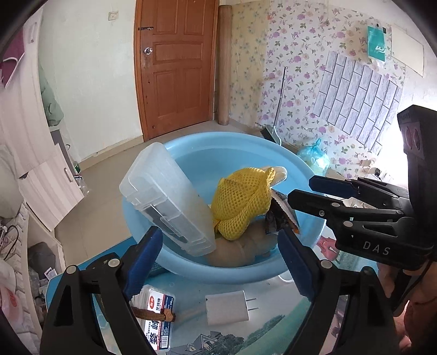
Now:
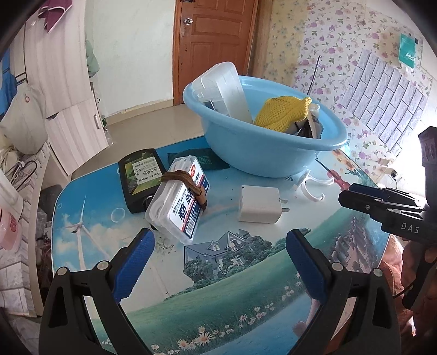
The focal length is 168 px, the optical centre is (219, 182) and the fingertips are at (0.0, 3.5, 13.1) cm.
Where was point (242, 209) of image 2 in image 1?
[208, 320]
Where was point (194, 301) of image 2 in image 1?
out of view
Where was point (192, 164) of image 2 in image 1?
[149, 296]
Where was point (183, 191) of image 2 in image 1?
[148, 324]
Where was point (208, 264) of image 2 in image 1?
out of view
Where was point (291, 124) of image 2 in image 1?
[251, 219]
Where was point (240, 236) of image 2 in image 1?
[212, 337]
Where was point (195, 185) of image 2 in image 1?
[157, 314]
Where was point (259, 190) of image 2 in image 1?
[223, 299]
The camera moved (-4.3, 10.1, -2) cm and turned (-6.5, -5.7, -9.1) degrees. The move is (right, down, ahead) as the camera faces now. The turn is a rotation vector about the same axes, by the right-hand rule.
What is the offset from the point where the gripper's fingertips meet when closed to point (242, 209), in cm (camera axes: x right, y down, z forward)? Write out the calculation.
In image 1: (208, 320)
Lens distortion: too large to triangulate
Depth by eye: about 16.7 cm
Right of the camera = (x - centre x) * depth / focal length = (242 - 219) * 16.7 / 168 = 2.3 cm
Down from the camera = (y - centre y) * depth / focal length = (209 - 182) * 16.7 / 168 = 2.7 cm
From the fingertips = (right, down, depth) - fingertips = (2.3, 2.7, 16.7) - (0.0, 3.5, 13.1) = (2.3, -0.8, 3.6) cm
Between the fingers? no
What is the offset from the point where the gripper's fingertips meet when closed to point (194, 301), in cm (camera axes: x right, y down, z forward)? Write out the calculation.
In image 1: out of view, so can't triangulate
Depth by eye: about 12.2 cm
Right of the camera: about -2.3 cm
Down from the camera: about 10.6 cm
From the fingertips = (right, down, depth) - fingertips = (-2.3, 10.6, 12.2) - (0.0, 3.5, 13.1) = (-2.3, 7.1, -0.9) cm
Between the fingers? no
